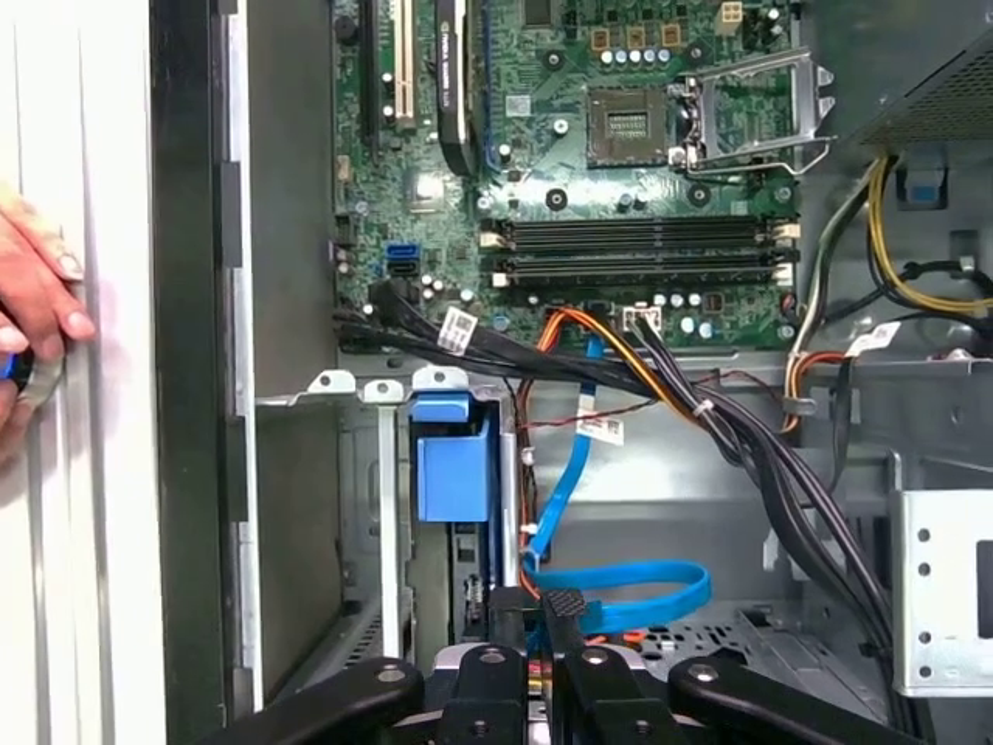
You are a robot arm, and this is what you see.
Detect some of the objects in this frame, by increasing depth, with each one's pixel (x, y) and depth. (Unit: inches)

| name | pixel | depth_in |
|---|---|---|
| silver metal bracket | [942, 539] | 7.0 |
| silver metal bracket | [249, 582] | 7.3 |
| silver metal bracket | [429, 379] | 7.5 |
| blue plastic drive bracket | [455, 474] | 7.5 |
| silver metal bracket | [388, 395] | 7.5 |
| silver metal bracket | [328, 384] | 7.7 |
| yellow cable | [877, 190] | 11.8 |
| black RAM module | [733, 232] | 12.4 |
| silver metal bracket | [698, 92] | 12.5 |
| green computer motherboard | [509, 162] | 13.0 |

